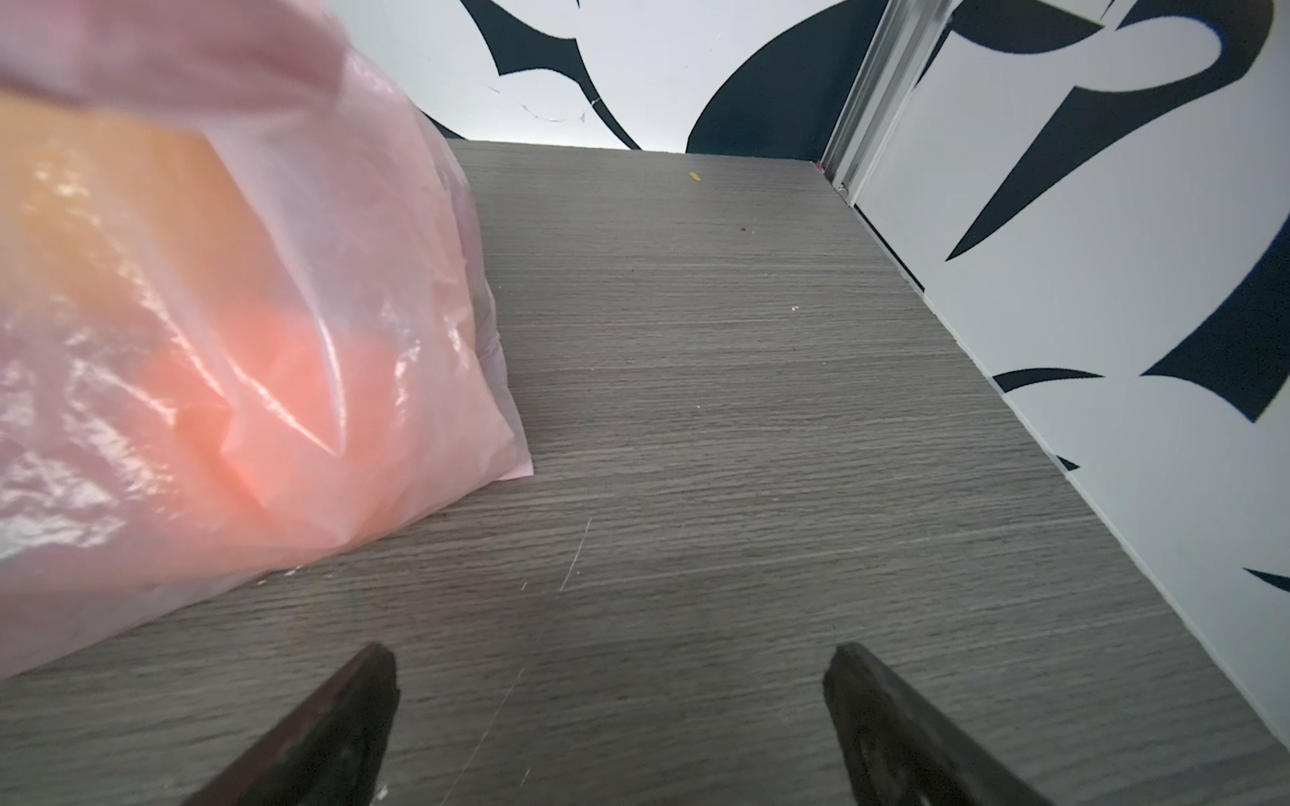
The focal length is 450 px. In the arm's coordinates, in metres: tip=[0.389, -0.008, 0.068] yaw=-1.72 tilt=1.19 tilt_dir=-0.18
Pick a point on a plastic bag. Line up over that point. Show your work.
Plastic bag: at (209, 348)
Going straight down, the gripper lands at: (612, 717)
Gap right in the picture ≈ -0.087 m
Gap up in the picture ≈ 0.041 m
Picture right, in the arm's axes = (cos(yaw), sin(yaw)) = (cos(-1.72), sin(-1.72)) = (-0.149, -0.989)
Picture up, in the arm's axes = (-sin(yaw), cos(yaw)) = (0.989, -0.149)
Move = gap right × picture right + gap up × picture up = -0.087 × (-0.149, -0.989) + 0.041 × (0.989, -0.149) = (0.054, 0.080) m
New position = tip + move = (0.389, -0.008) + (0.054, 0.080) = (0.443, 0.072) m
Length of the move = √(0.054² + 0.080²) = 0.097 m
Already lined up (within 0.02 m)? 0.097 ≥ 0.02, so no
